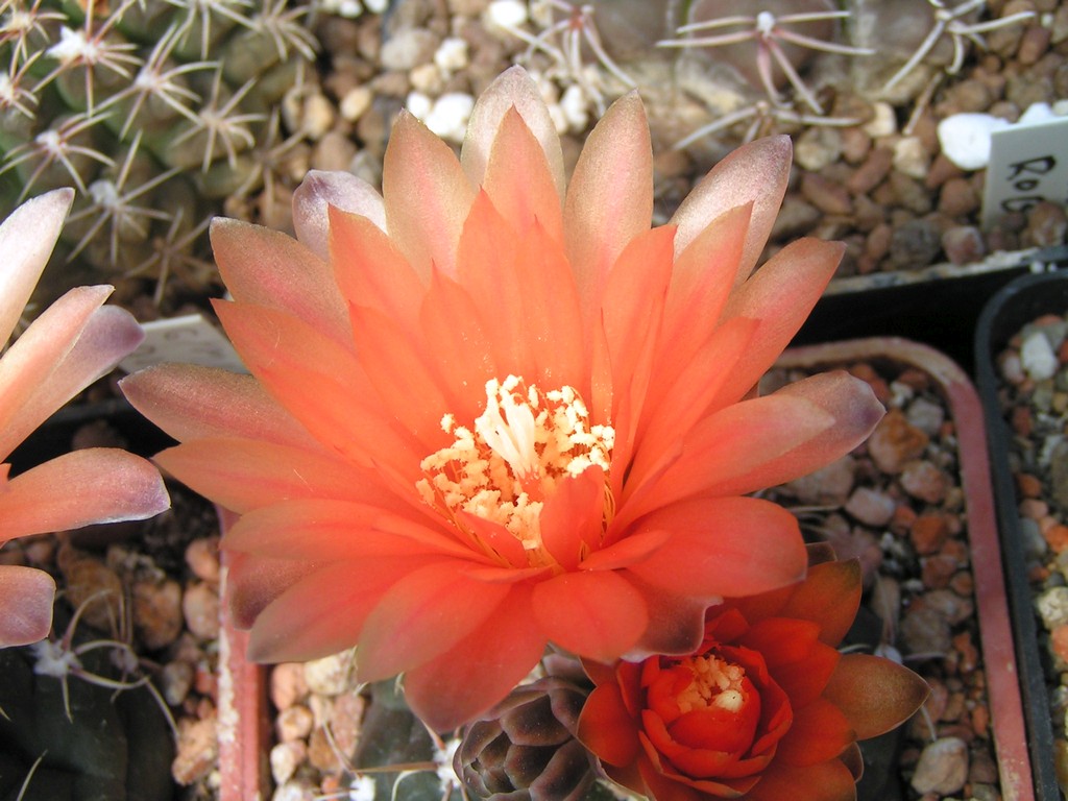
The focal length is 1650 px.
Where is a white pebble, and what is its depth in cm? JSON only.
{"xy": [969, 138], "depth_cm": 18.7}
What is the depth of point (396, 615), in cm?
11.5
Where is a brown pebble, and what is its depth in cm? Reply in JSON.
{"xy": [195, 751], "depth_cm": 16.2}
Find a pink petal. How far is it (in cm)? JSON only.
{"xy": [338, 533], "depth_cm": 12.0}
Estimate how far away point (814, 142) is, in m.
0.191
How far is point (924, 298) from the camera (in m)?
0.184
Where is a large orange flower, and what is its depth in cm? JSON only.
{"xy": [504, 406], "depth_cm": 13.4}
